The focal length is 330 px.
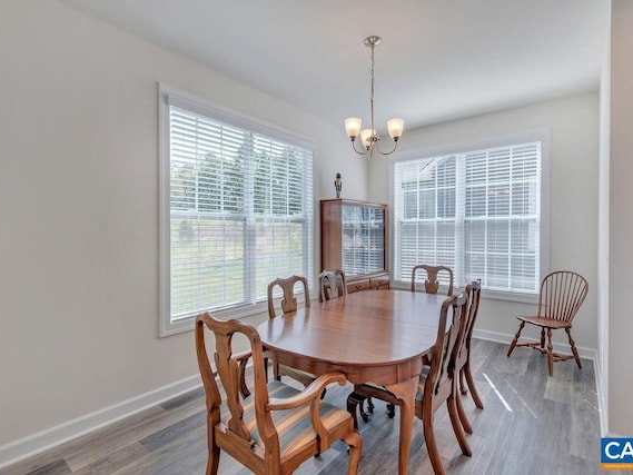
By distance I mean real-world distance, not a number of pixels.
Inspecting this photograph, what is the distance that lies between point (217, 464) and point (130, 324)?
4.54 feet

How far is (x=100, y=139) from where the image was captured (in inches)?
92.9

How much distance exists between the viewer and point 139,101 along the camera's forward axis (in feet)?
8.43

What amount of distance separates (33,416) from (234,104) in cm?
284

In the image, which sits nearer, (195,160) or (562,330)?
(195,160)

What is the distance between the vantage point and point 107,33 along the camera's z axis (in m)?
2.40

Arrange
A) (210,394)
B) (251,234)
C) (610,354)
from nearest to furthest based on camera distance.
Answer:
(210,394) → (610,354) → (251,234)

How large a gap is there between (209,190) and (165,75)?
3.24ft

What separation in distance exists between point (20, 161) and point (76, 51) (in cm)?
84

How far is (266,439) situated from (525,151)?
4109mm

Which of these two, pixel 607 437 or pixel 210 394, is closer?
pixel 210 394

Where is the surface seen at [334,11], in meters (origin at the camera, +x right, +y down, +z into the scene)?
(0.12, -1.50, 2.20)

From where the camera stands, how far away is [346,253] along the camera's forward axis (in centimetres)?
423

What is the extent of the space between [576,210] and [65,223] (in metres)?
4.69

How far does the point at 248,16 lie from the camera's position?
7.45 feet

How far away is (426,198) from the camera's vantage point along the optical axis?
183 inches

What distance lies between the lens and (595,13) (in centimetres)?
218

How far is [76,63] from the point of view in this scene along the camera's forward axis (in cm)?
225

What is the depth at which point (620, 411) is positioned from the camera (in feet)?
6.53

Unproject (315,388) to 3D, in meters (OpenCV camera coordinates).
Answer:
(0.00, 0.65, 1.42)

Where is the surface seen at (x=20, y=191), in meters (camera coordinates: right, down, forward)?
(-1.79, -0.28, 2.04)

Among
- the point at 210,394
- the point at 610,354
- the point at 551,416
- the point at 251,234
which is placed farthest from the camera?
the point at 251,234

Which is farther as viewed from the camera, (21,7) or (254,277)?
(254,277)
